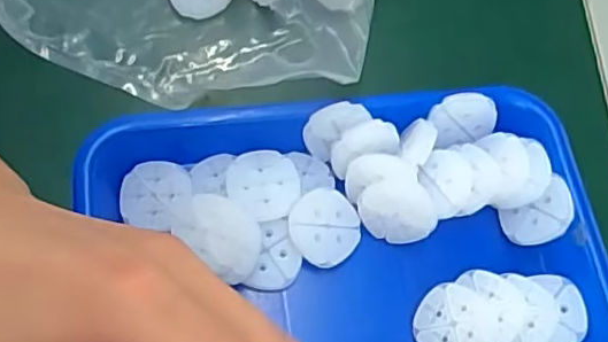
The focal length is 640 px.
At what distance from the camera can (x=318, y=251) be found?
30.7 cm

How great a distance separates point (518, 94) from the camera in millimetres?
340

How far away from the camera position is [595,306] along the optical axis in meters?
0.311

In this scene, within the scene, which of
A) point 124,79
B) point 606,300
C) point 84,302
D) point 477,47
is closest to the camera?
point 84,302

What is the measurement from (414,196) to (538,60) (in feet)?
0.485

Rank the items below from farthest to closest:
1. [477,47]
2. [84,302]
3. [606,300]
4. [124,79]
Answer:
1. [477,47]
2. [124,79]
3. [606,300]
4. [84,302]

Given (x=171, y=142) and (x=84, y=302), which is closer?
(x=84, y=302)

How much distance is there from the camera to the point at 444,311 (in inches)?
11.92

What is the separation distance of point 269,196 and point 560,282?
14.4cm

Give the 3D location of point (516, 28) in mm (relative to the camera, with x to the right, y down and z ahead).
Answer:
(127, -86, 397)

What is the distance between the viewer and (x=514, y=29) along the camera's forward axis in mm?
397

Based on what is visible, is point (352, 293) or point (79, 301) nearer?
point (79, 301)

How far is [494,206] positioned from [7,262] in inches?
9.19

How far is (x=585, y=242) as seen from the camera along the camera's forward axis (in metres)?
0.316

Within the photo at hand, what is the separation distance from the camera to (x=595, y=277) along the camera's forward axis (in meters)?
0.313

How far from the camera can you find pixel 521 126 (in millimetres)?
332

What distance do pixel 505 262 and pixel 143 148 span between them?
0.619ft

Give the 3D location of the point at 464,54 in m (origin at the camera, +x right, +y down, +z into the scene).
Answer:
(0.096, -0.070, 0.392)

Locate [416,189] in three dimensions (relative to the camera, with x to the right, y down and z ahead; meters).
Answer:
(0.052, 0.009, 0.302)

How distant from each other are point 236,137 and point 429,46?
13.9 cm

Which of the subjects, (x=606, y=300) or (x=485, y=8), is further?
(x=485, y=8)

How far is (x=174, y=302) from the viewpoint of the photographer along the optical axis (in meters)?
0.183

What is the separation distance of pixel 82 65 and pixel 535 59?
264mm
